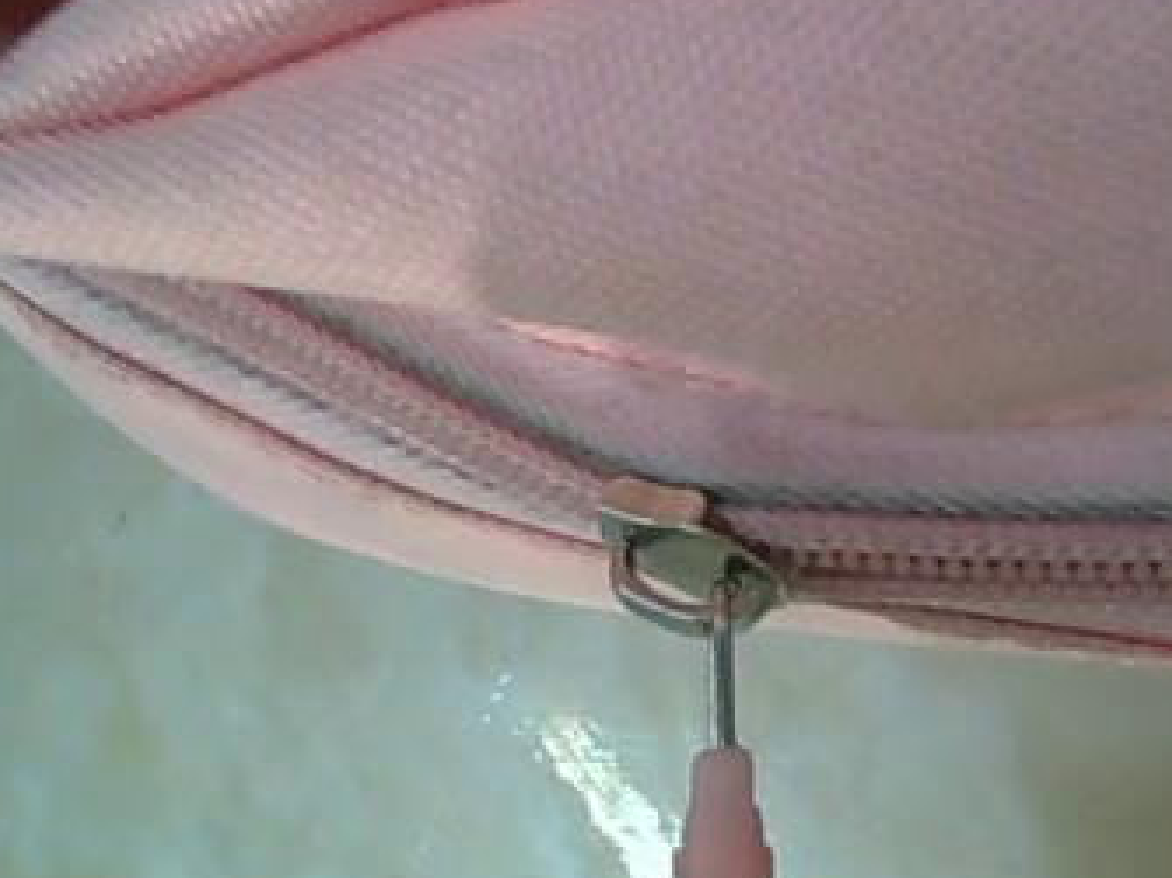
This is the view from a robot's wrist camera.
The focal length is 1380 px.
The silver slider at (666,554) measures 1.4 cm across.
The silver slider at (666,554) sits 9.5 cm from the camera.
